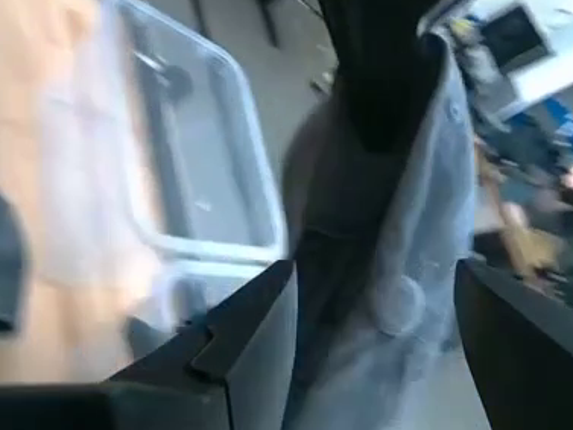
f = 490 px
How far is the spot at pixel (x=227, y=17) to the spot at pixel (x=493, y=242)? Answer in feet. 7.0
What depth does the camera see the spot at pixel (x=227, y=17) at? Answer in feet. 9.2
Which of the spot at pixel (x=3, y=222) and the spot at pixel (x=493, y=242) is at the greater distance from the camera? spot at pixel (x=493, y=242)
